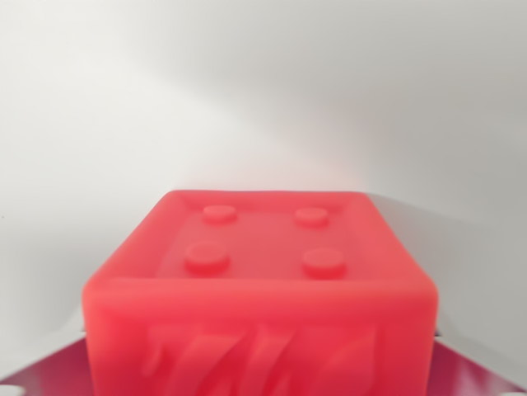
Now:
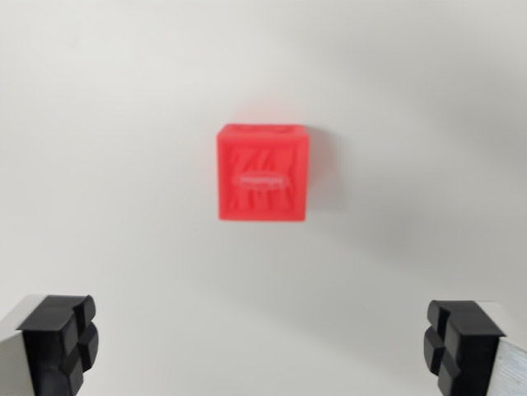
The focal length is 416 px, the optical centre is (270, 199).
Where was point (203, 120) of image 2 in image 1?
[106, 185]
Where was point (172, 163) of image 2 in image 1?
[33, 289]
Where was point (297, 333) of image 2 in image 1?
out of view
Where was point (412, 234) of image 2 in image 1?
out of view
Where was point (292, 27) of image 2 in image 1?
out of view
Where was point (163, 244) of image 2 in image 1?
out of view
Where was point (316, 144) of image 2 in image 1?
[403, 244]
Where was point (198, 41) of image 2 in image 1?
out of view
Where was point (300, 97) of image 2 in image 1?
[367, 124]
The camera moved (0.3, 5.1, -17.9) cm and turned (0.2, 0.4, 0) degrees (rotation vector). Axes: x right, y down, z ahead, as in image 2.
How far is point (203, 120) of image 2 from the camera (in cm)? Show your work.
Same point in image 1: (106, 185)
Lens distortion: small
With the camera's turn undone = (106, 185) rotated by (-0.2, -0.4, 0) degrees = (103, 186)
Disparity in x = 103 − 203 = -100 px
Pixels from centre = 103 − 270 = -167 px
Depth = (focal length × move right − pixels from centre × move ahead) / disparity = (416 × 0.3 − (-167) × (-17.9)) / (-100) = (124.8 − 2989.3) / (-100) = -2864.5 / (-100) = 28.6 cm
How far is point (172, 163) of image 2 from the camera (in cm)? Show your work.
Same point in image 1: (33, 289)
Lens distortion: small
With the camera's turn undone = (33, 289) rotated by (-0.2, -0.4, 0) degrees = (29, 291)
Disparity in x = 29 − 172 = -143 px
Pixels from centre = 29 − 270 = -241 px
Depth = (focal length × move right − pixels from centre × move ahead) / disparity = (416 × 0.3 − (-241) × (-17.9)) / (-143) = (124.8 − 4313.9) / (-143) = -4189.1 / (-143) = 29.3 cm
